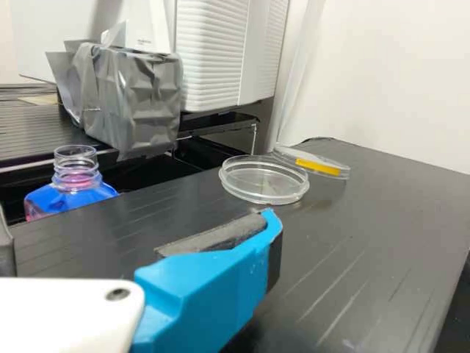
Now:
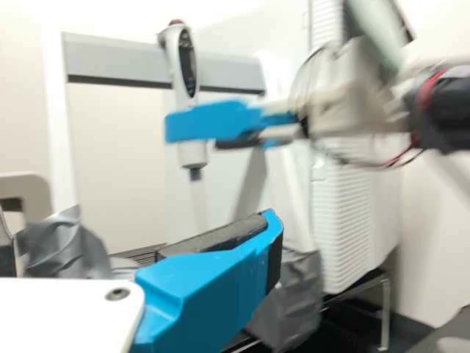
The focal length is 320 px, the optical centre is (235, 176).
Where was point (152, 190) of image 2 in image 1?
[6, 16]
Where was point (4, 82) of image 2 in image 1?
out of view
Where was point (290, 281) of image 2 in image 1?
[140, 83]
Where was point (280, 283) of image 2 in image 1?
[127, 81]
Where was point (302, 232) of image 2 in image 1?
[159, 31]
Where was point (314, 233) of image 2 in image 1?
[179, 46]
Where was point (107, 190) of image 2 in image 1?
out of view
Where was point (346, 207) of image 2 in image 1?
[216, 21]
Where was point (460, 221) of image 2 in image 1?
[327, 74]
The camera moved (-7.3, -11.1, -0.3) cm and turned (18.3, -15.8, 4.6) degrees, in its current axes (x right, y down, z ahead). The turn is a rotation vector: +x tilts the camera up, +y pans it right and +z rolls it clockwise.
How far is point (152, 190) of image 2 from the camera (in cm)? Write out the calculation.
Same point in image 1: (6, 16)
Lens distortion: small
Without the rotation = (6, 16) rotated by (-18.3, 15.8, -4.6) degrees = (127, 154)
Parallax in y = 154 - 190 = -36 px
Pixels from centre = 154 - 176 = -22 px
Depth = (focal length * move down - pixels from centre * move ahead) / parallax = (320 * (-11.1) - (-22) * (-0.3)) / (-36) = (-3552 - 6.6) / (-36) = -3558.6 / (-36) = 98.8 cm
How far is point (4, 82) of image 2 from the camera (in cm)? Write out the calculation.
Same point in image 1: out of view, so can't triangulate
Estimated depth ≈ 82.2 cm
